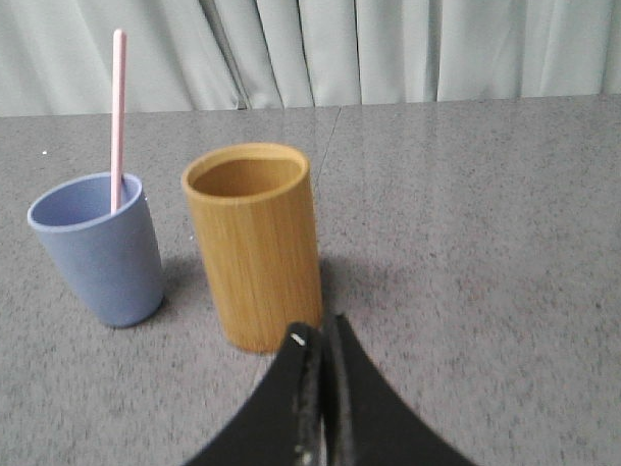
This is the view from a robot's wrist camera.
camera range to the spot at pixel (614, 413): 12 inches.
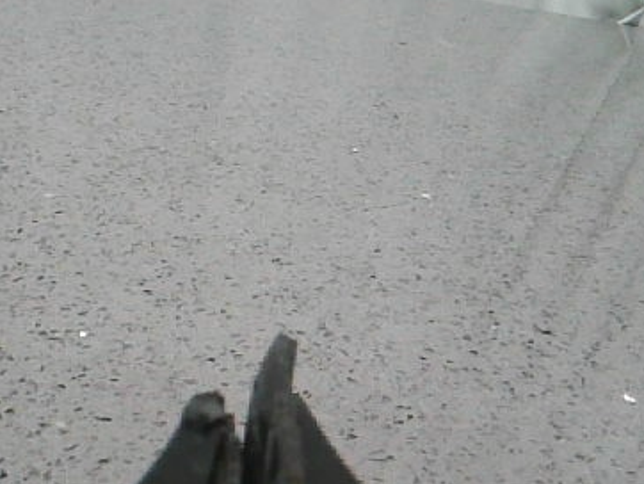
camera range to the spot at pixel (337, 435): 9 inches.
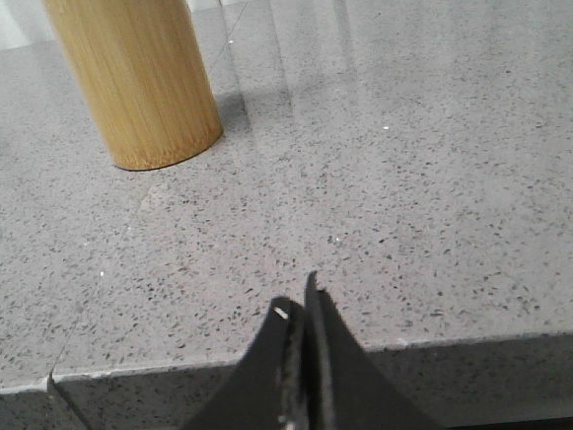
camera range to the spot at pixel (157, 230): 10 inches.
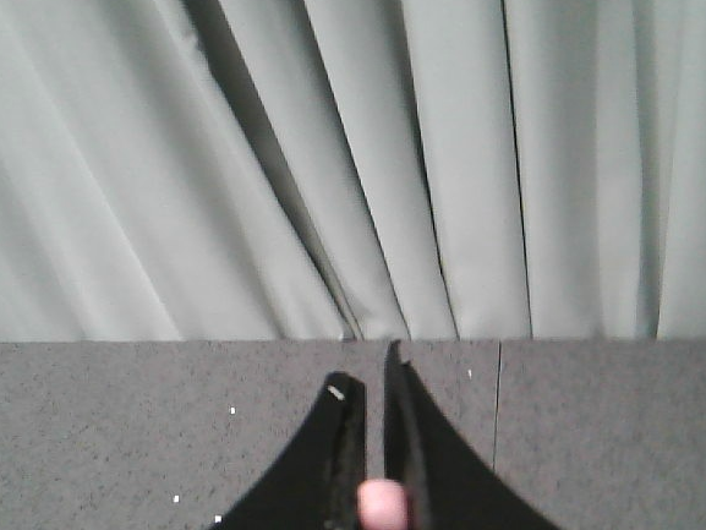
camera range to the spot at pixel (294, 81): 19 inches.
